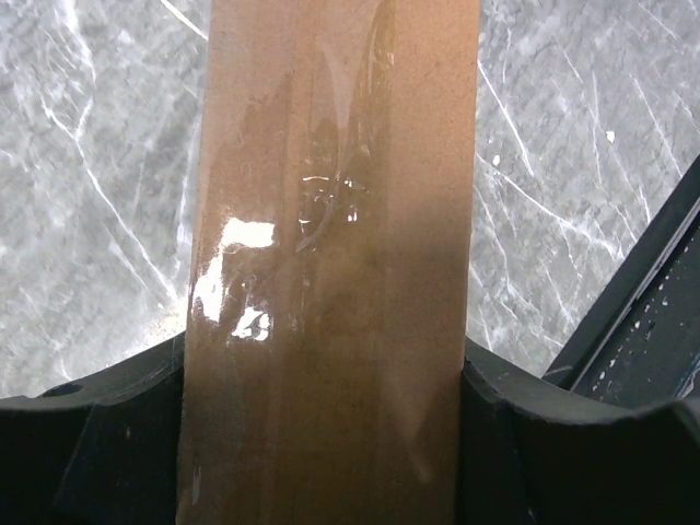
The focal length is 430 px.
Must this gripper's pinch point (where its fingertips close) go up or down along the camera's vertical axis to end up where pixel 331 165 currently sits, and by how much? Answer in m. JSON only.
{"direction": "up", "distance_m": 0.040}

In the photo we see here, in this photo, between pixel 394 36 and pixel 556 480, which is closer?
pixel 556 480

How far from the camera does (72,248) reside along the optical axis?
0.271 m

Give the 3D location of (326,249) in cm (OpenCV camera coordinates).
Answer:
(-0.5, -0.3, 9.7)

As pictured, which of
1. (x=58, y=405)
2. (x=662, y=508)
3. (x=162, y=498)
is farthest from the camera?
(x=162, y=498)

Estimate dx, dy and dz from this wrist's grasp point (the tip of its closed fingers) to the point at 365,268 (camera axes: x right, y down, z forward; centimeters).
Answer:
(1.0, -1.7, -5.2)

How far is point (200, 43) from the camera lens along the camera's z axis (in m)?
0.295

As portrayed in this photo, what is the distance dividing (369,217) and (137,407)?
0.195ft

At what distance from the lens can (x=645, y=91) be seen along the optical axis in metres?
0.359

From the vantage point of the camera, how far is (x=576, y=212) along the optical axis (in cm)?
33.9

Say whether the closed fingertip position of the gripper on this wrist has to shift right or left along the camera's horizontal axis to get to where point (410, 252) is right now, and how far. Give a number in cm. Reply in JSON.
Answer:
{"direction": "right", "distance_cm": 2.0}

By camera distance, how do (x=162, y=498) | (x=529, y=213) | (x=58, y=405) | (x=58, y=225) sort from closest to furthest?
(x=58, y=405), (x=162, y=498), (x=58, y=225), (x=529, y=213)

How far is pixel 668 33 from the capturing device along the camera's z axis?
368 millimetres

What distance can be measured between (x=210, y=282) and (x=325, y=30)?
2.46 inches

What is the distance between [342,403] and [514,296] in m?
0.260

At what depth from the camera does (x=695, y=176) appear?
14.31 inches

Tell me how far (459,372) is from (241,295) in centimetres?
5.2

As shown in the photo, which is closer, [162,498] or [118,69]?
[162,498]

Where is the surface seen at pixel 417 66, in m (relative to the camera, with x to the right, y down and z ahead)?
(0.016, -0.045, 0.097)

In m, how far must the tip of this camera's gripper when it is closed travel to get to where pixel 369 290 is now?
0.054

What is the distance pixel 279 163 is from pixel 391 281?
0.120 ft

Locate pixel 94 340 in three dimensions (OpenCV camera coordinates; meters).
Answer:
(-0.161, 0.048, 0.269)

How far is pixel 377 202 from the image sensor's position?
9.7 centimetres

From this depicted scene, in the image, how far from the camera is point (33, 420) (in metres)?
0.050

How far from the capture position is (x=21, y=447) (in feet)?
0.164

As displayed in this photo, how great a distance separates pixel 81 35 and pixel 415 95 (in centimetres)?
29.0

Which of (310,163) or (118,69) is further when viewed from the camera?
(118,69)
